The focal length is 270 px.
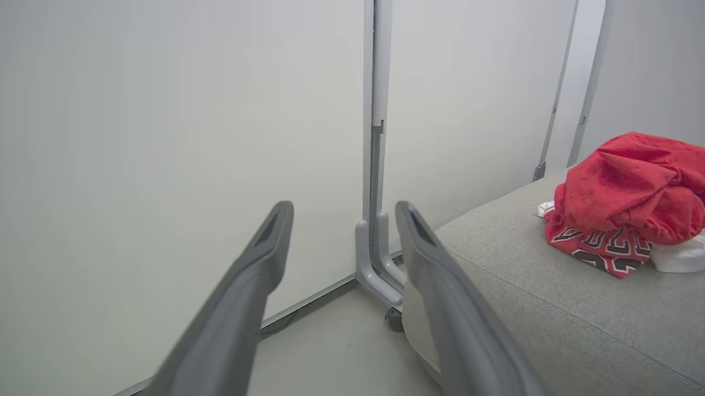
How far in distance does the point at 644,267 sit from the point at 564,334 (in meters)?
0.150

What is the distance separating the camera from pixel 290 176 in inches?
22.27

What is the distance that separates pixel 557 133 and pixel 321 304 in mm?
1352

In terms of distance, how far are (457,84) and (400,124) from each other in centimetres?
25.3

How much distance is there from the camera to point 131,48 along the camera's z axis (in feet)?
1.180

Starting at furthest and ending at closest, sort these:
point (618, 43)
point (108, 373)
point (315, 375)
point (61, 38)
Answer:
1. point (618, 43)
2. point (315, 375)
3. point (108, 373)
4. point (61, 38)

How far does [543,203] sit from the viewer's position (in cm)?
47.8

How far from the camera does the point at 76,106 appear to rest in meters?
0.342

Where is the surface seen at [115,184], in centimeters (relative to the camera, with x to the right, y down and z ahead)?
(-35.6, -0.7, 39.2)

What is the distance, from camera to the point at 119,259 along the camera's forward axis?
0.419 meters

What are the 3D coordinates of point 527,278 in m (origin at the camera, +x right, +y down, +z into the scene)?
(0.236, 0.121, 0.354)

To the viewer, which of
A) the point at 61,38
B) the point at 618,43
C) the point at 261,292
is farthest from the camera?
the point at 618,43

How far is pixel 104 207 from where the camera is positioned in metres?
0.390

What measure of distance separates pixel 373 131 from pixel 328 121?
14.0cm

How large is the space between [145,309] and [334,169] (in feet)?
1.478

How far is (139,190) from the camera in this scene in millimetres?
412

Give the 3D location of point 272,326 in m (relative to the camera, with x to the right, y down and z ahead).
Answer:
(-0.207, 0.360, 0.693)

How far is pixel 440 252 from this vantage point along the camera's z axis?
0.076 metres

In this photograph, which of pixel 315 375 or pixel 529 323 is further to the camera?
pixel 315 375

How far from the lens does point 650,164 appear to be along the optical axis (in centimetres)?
29.8

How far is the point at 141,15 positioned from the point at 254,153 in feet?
0.836

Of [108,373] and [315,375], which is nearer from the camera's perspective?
[108,373]

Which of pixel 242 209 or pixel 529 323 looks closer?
pixel 529 323
